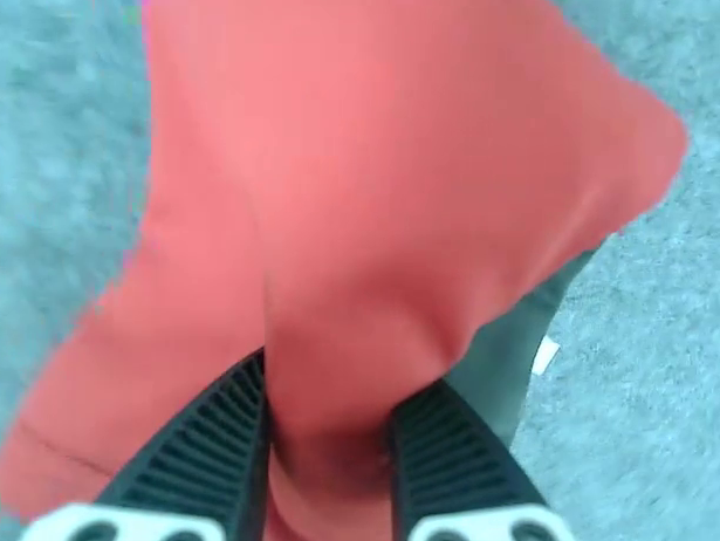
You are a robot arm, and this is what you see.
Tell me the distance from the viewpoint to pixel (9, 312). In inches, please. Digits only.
8.5

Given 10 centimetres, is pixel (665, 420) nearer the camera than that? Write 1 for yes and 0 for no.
0

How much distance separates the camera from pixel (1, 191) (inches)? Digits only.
8.2

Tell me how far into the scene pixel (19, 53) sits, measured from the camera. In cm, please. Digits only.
20.2

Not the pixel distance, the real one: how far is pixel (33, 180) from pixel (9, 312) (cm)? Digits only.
5.4

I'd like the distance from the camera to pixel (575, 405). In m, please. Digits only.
0.271

